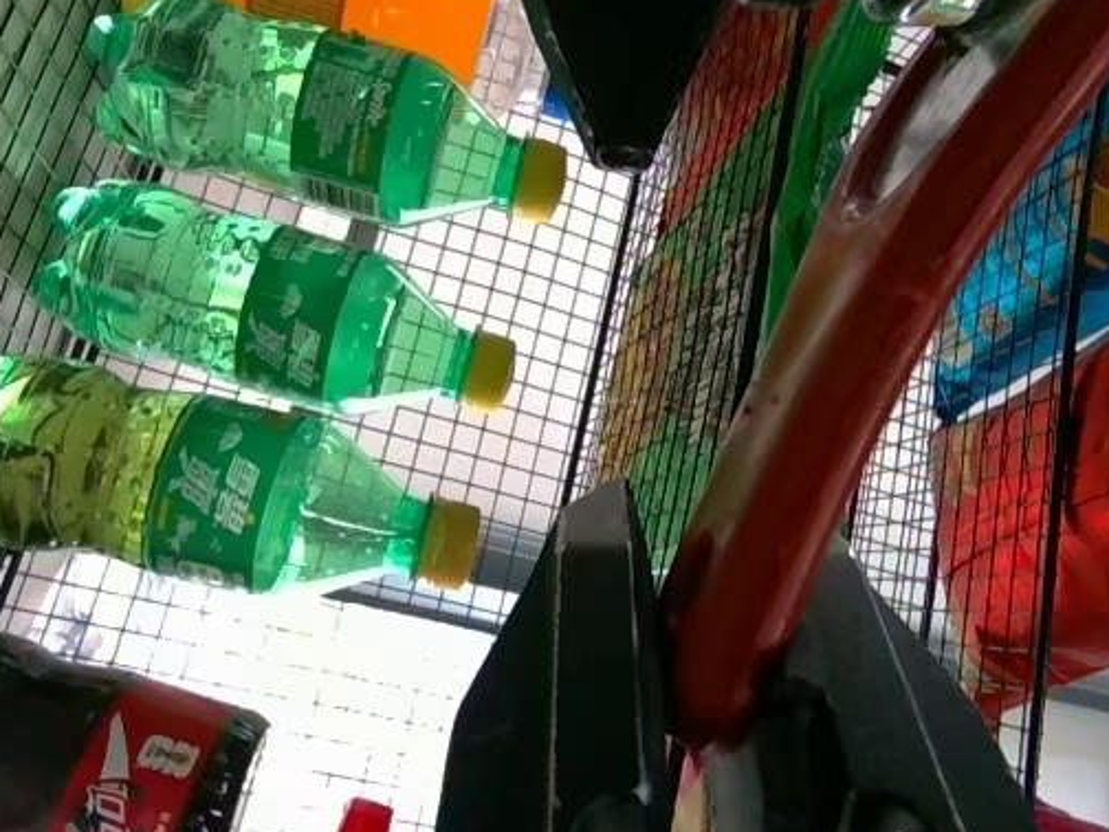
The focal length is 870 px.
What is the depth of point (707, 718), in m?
0.067
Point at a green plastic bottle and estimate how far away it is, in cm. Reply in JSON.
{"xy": [346, 122], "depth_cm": 28.6}
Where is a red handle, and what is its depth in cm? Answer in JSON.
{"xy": [885, 265], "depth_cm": 5.7}
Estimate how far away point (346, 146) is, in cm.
28.9
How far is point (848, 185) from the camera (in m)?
0.064
